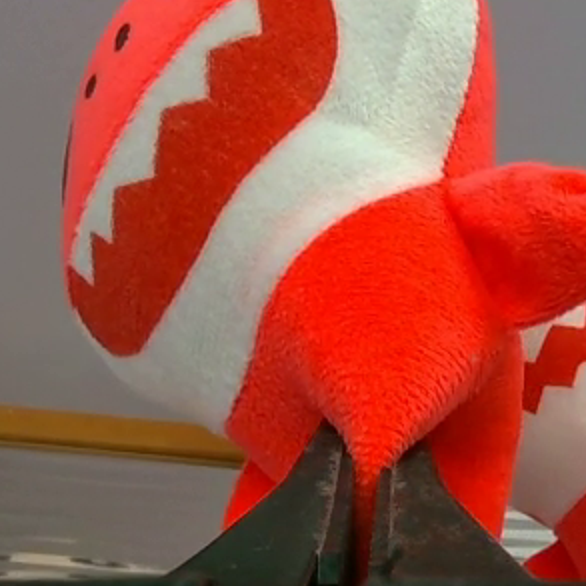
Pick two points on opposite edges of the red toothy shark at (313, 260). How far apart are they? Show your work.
Real size ≈ 9.0 cm
Endpoints: (134, 386), (492, 137)
Size in pixels = √((492 - 134)² + (386 - 137)²) = 436 px
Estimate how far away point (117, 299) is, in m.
0.156
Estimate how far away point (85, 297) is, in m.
0.160
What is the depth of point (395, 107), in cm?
14.9
